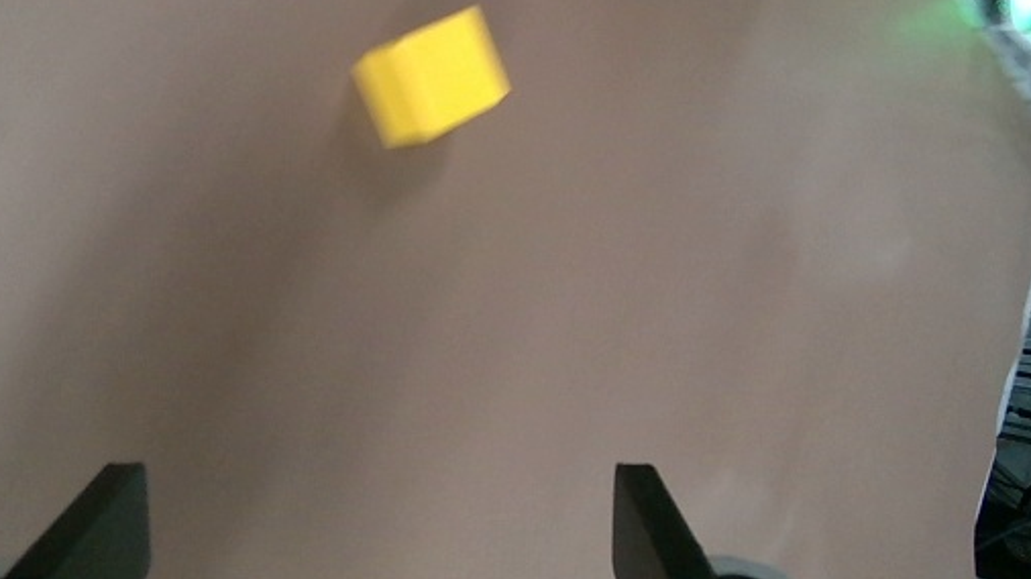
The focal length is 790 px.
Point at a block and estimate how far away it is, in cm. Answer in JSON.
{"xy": [430, 80], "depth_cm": 37.8}
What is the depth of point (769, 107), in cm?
58.5
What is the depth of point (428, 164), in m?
0.443
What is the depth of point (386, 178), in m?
0.430
